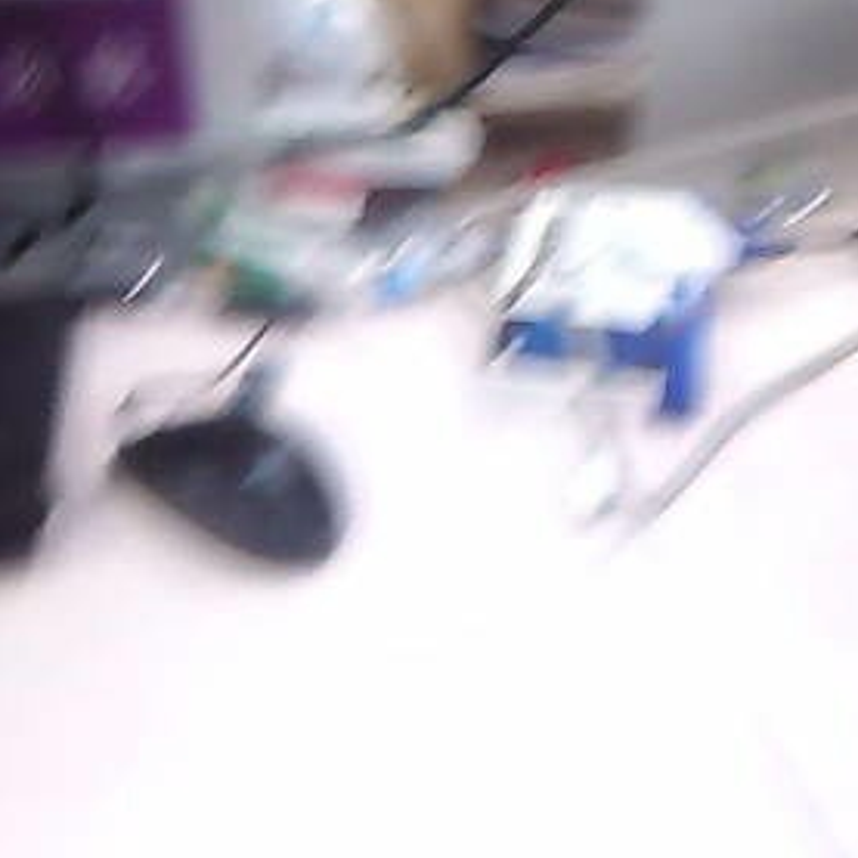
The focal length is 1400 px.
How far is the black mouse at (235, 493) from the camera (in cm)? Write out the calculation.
Actual span ≈ 5.3 cm
Endpoints: (196, 524), (302, 443)
Span in pixels = √((302 - 196)² + (524 - 443)²) = 133 px
Depth = focal length · actual span / span in pixels = 1400 · 5.3 / 133 = 55.8 cm
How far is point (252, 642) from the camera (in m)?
0.509
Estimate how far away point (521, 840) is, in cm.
43.5
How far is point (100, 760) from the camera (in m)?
0.464
